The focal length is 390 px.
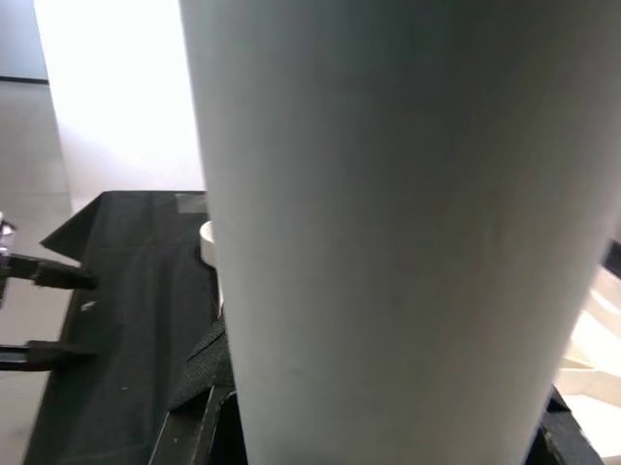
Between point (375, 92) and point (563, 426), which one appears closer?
point (375, 92)

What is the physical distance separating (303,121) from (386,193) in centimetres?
1.4

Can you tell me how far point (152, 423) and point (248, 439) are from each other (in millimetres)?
267

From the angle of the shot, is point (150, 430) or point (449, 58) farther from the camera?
point (150, 430)

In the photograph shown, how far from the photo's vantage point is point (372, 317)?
0.177ft

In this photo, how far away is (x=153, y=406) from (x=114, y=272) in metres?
0.18

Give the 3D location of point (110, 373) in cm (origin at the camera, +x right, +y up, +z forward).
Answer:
(-16.1, -11.7, 31.8)

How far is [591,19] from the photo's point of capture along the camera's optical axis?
0.04 meters

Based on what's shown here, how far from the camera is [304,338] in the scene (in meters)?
0.06

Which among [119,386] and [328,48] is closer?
[328,48]

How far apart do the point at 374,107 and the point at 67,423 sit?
330 millimetres

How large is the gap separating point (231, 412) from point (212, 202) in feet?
0.12

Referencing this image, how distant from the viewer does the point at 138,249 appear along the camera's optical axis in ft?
1.54

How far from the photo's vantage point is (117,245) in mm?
470

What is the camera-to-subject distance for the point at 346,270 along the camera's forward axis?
0.05 meters

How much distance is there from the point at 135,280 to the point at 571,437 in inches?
16.63

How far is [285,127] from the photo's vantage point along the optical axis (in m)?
0.05

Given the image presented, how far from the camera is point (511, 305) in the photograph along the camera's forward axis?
2.08 inches

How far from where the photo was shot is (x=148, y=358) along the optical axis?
336 millimetres

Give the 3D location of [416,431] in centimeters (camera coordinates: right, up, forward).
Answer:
(1.7, -3.1, 6.1)

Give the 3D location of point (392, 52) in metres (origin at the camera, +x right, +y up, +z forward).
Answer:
(0.009, 0.020, 0.044)

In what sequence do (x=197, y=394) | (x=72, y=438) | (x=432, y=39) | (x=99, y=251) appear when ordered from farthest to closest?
1. (x=99, y=251)
2. (x=72, y=438)
3. (x=197, y=394)
4. (x=432, y=39)

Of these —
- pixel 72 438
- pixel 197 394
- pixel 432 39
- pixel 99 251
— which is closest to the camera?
pixel 432 39
